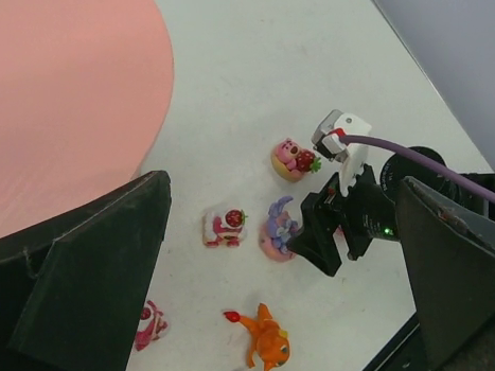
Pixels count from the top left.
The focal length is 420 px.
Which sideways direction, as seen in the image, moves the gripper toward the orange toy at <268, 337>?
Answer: left
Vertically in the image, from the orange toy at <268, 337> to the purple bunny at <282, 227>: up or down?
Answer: up
